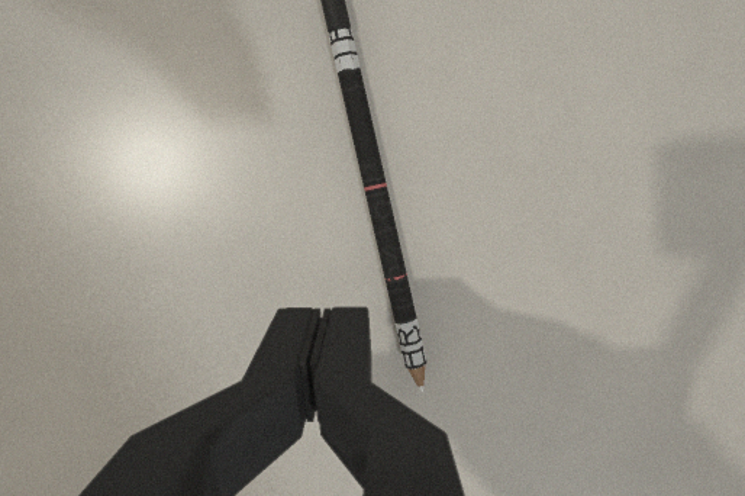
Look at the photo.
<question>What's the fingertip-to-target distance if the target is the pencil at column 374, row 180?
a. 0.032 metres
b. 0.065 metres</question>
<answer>b</answer>
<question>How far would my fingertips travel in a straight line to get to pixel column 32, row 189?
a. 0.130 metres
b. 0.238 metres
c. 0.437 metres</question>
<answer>a</answer>
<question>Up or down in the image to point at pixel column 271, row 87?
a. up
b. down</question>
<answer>a</answer>
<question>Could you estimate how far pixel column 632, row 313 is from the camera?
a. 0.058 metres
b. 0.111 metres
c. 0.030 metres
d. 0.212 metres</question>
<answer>d</answer>
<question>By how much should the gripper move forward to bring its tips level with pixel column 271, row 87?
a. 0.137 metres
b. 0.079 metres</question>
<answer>b</answer>
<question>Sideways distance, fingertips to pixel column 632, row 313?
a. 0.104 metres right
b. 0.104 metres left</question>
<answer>a</answer>
